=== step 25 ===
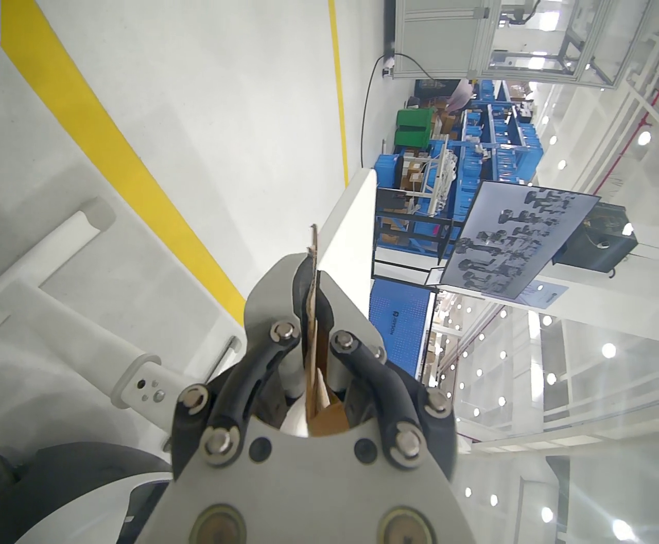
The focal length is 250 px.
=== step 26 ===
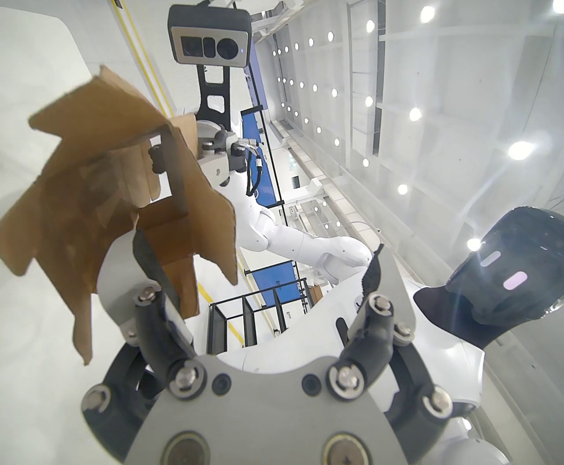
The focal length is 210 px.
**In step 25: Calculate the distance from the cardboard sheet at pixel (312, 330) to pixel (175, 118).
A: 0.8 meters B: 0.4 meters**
A

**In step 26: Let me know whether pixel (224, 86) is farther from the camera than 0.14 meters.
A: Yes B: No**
A

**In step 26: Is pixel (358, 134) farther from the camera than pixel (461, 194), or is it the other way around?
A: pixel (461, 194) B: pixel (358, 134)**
B

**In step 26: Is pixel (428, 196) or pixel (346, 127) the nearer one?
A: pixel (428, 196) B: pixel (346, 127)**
A

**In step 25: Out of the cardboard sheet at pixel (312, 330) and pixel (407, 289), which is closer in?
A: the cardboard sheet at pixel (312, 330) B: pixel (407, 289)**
A

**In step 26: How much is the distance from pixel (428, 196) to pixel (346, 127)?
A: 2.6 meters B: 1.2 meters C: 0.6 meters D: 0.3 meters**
A

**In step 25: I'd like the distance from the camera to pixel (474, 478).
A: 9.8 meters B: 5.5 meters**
B

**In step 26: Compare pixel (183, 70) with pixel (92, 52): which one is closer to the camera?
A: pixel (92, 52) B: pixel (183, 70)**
A

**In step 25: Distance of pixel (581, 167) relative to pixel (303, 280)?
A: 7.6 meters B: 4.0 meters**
A

